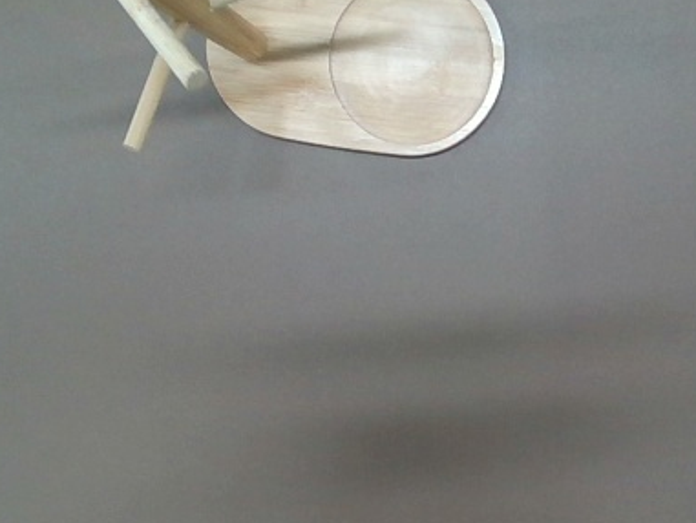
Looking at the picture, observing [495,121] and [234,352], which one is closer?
[495,121]

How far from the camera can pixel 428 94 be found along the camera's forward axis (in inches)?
20.71

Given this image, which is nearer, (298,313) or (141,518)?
(298,313)

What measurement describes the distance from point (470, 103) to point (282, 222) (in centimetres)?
16.8

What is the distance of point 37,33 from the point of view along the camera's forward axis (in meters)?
0.571

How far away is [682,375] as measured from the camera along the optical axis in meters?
0.522

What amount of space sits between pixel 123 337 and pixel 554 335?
0.343 meters

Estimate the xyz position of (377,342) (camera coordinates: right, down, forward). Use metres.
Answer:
(0.024, 0.064, 0.558)

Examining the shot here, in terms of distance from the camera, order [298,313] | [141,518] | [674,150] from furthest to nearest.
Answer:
[141,518], [298,313], [674,150]

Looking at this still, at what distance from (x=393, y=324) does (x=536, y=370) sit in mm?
118

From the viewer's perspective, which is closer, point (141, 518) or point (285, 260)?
point (285, 260)

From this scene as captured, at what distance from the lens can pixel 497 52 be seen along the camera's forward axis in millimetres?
511

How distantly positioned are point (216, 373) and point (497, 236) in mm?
249

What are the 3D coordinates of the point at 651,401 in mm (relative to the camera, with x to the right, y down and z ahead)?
(239, 110, 528)

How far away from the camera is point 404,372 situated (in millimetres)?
557

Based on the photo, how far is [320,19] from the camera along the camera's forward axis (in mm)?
532

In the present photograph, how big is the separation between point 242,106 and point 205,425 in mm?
254

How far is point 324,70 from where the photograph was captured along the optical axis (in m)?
0.536

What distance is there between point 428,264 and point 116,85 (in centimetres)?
27.2

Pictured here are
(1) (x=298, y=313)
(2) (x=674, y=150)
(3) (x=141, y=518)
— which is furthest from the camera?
(3) (x=141, y=518)

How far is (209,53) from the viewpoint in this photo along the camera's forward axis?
547mm

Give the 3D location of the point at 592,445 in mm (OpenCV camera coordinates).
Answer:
(195, 146, 539)

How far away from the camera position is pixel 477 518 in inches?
22.06
